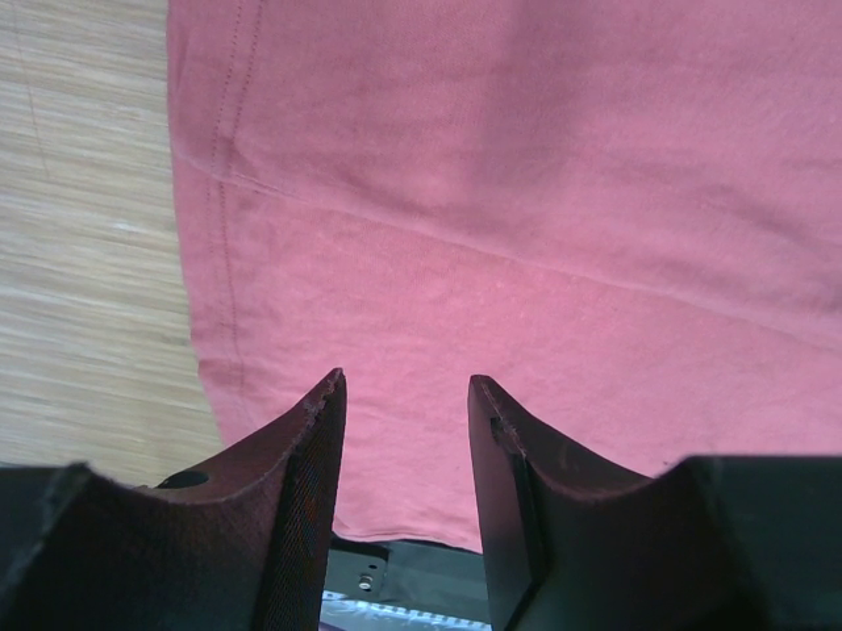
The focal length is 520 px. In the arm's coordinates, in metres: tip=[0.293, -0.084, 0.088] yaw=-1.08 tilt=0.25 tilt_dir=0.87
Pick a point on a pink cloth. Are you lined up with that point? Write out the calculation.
Pink cloth: at (526, 197)
Spot straight below the gripper: (429, 249)
Error right in the picture ≈ 0.035 m
Error up in the picture ≈ 0.025 m
Picture right, in the arm's axes = (cos(yaw), sin(yaw)) = (cos(-1.08), sin(-1.08)) = (0.471, -0.882)
Picture up, in the arm's axes = (-sin(yaw), cos(yaw)) = (0.882, 0.471)
Move = error right × picture right + error up × picture up = 0.035 × (0.471, -0.882) + 0.025 × (0.882, 0.471) = (0.039, -0.019) m
Goal = tip + move = (0.293, -0.084) + (0.039, -0.019) = (0.332, -0.103) m
Distance to move = √(0.039² + (-0.019)²) = 0.043 m
Lined up (within 0.02 m)? 0.043 ≥ 0.02, so no
